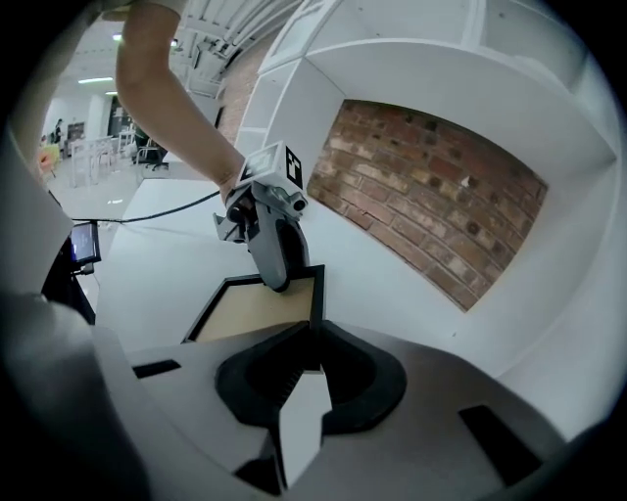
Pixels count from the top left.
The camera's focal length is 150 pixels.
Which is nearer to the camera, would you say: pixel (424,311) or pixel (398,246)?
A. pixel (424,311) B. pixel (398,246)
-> A
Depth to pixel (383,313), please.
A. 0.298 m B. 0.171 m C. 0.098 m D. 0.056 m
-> A
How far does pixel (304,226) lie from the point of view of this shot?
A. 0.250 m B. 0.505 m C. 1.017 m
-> B
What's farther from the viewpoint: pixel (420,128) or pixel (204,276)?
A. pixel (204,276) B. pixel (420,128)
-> B
